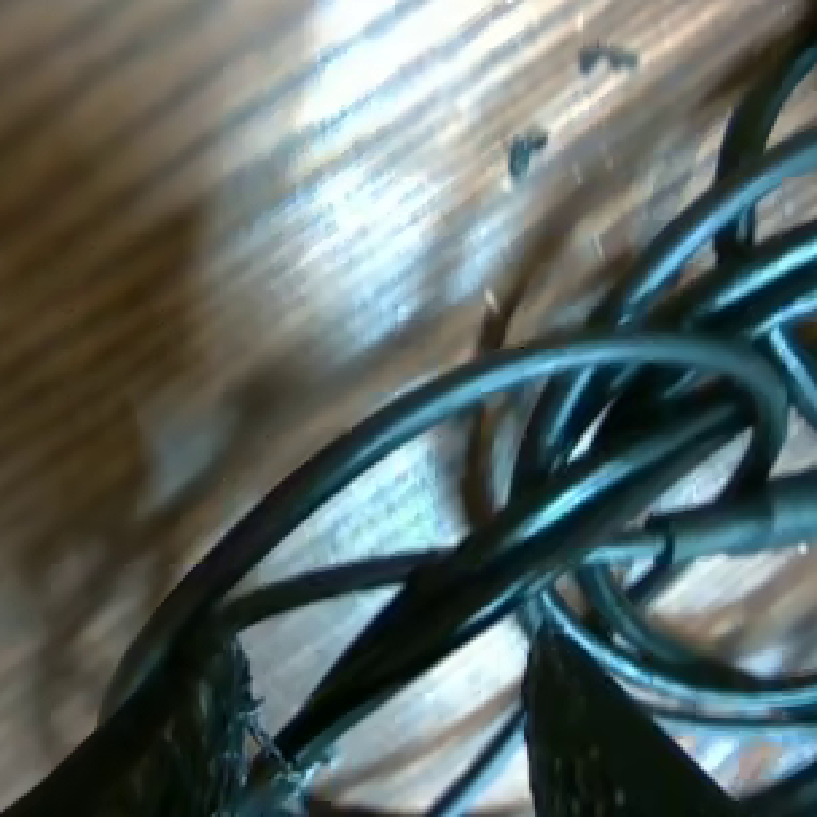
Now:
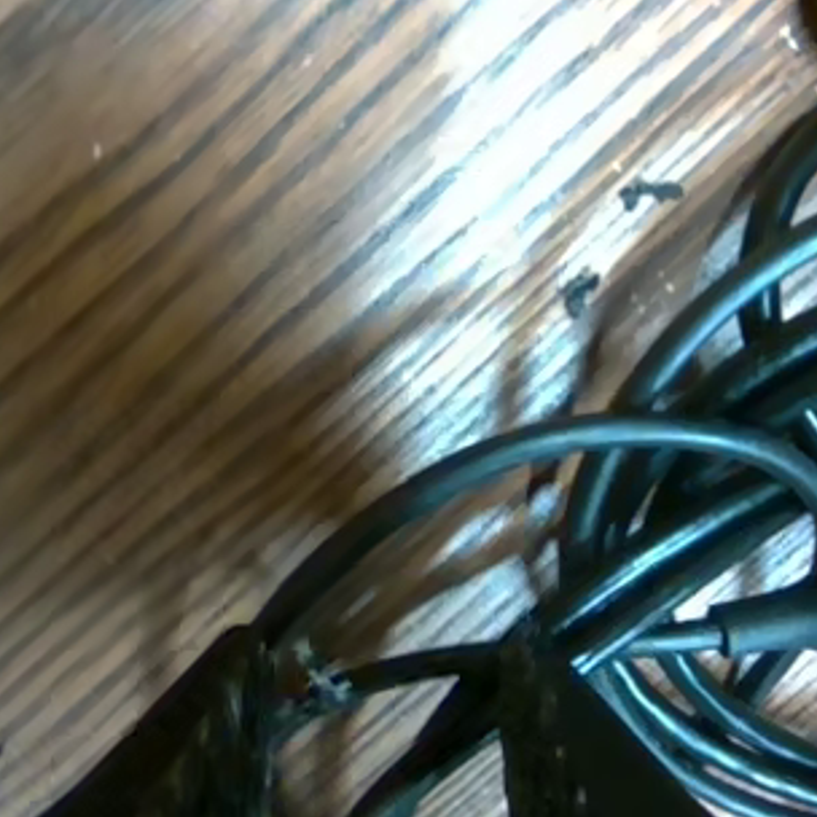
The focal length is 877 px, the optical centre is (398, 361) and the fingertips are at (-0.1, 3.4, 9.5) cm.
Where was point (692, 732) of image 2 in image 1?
[595, 641]
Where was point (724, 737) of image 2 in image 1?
[614, 642]
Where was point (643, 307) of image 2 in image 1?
[582, 179]
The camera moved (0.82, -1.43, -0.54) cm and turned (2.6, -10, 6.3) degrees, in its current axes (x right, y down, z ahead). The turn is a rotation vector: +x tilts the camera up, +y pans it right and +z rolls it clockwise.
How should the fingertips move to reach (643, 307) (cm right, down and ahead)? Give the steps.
In image 1: (582, 179)
Lens distortion: small
Without the rotation = (582, 179) rotated by (-2.6, 10, -6.3) degrees = (726, 183)
Shift in y = 183 - 307 = -124 px
Pixels from centre = 183 - 361 = -178 px
Depth = (focal length * move down - pixels from centre * move ahead) / shift = (877 * (-1.43) - (-178) * (-0.54)) / (-124) = (-1254.11 - 96.12) / (-124) = -1350.23 / (-124) = 10.9 cm
Right of the camera = (x - centre x) * depth / focal length = (643 - 398) * 10.9 / 877 = 3.0 cm
Down from the camera = (y - centre y) * depth / focal length = (307 - 361) * 10.9 / 877 = -0.7 cm
Offset = (right, down, depth) - fingertips = (3.0, -0.7, 10.9) - (-0.1, 3.4, 9.5) = (3.1, -4.1, 1.4) cm
Between the fingers? no
